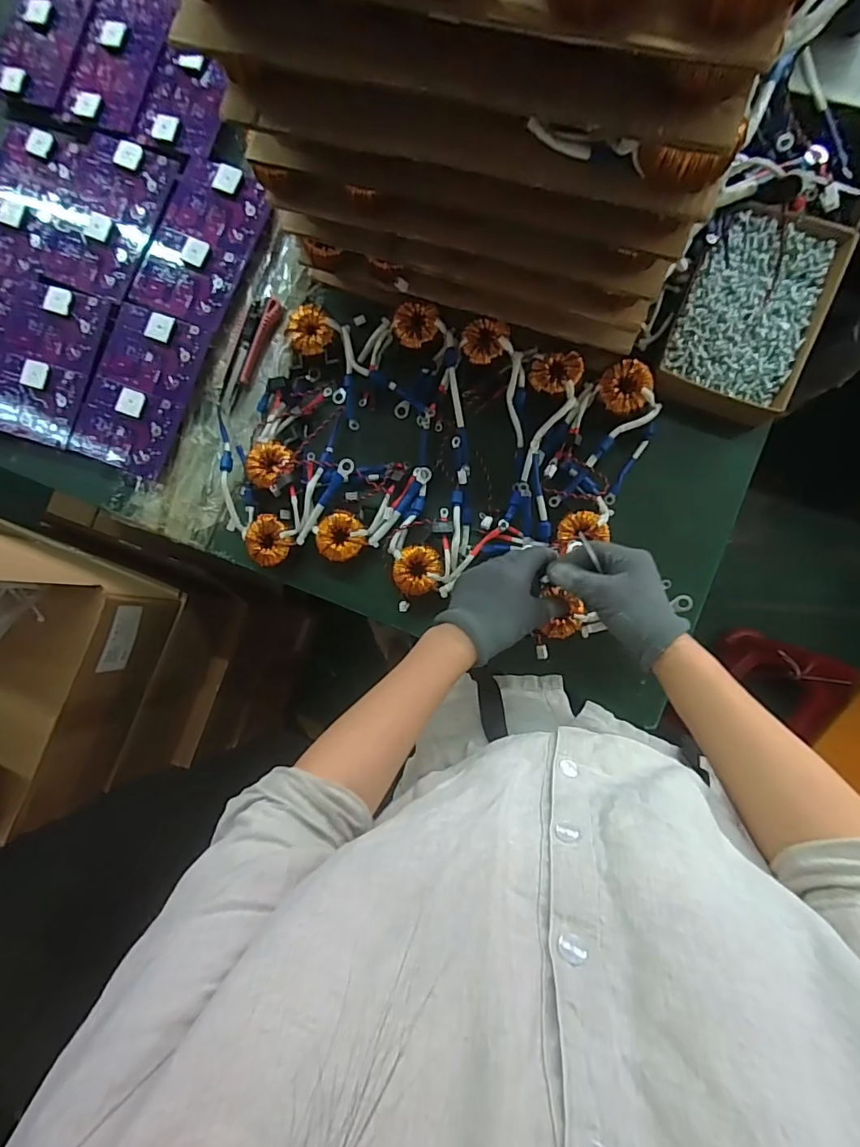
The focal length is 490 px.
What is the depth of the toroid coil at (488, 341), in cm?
56.8
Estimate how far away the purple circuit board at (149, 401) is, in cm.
62.4
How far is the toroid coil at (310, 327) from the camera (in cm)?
60.3
